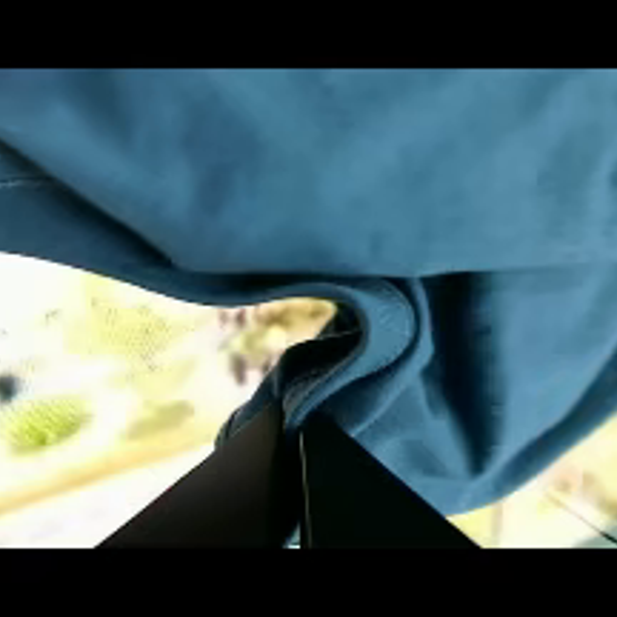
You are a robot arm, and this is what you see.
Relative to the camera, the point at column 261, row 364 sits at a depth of twenty-five centimetres.
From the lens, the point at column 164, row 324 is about twenty-three centimetres away.
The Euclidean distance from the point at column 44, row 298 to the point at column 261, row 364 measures eight centimetres.
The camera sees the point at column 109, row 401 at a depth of twenty-three centimetres.
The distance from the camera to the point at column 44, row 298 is twenty-one centimetres.
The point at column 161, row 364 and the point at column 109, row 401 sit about two centimetres from each other.
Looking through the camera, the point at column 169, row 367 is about twenty-four centimetres away.
